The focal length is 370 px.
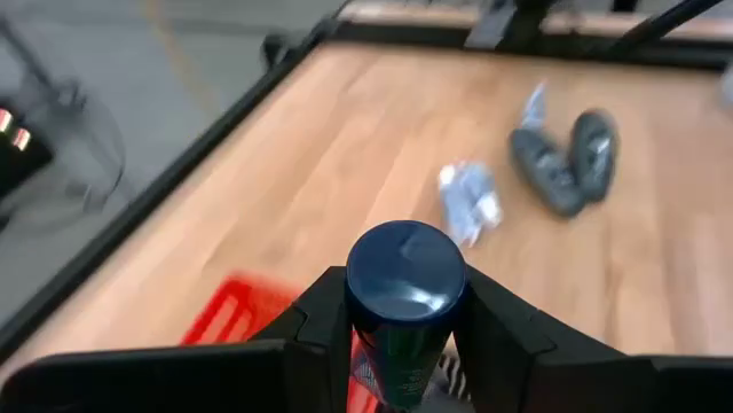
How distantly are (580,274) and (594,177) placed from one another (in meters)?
0.109

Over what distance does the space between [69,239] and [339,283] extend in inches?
81.48

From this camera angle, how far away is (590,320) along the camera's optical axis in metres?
0.308

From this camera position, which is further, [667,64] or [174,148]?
[174,148]

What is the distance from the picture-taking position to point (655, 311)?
0.307 metres

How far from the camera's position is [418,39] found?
643mm

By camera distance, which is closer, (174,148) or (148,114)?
(174,148)

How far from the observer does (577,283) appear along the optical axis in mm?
331

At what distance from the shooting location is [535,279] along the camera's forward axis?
339 millimetres

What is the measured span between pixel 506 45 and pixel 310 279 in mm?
499

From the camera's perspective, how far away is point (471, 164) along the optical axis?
1.412 feet

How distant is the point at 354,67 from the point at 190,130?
5.831 feet

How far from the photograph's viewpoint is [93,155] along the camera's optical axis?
2.057m

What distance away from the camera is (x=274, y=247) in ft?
1.302

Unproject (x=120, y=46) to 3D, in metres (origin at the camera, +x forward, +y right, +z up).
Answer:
(3.012, -2.042, 1.343)

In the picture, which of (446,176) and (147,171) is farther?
(147,171)

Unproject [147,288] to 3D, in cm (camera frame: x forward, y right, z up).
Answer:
(37.8, -22.9, -8.0)

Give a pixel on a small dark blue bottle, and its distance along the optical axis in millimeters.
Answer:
(403, 301), 82 millimeters
